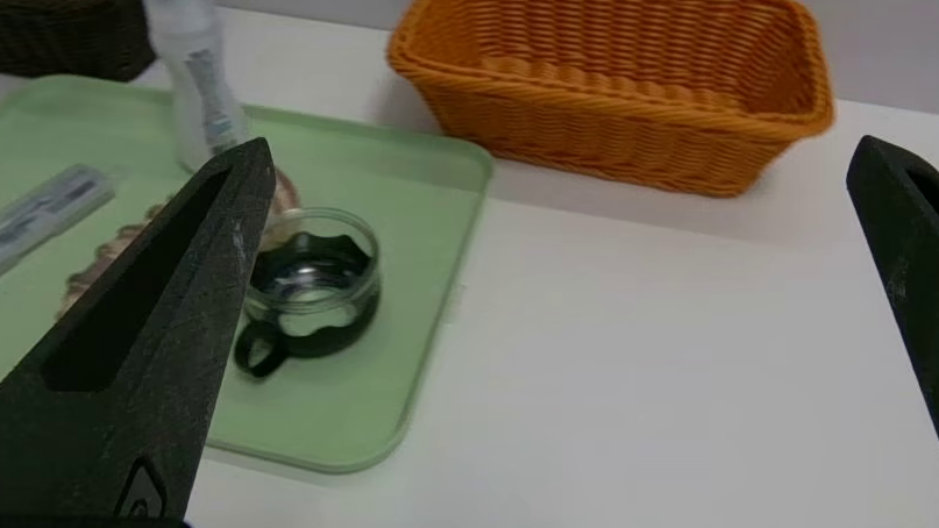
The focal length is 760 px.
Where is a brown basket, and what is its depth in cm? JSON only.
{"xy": [573, 42], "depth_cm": 63.1}
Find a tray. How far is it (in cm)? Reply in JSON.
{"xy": [319, 420], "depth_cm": 38.3}
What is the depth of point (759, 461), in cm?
37.7
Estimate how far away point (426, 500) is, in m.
0.355
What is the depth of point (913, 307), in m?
0.100
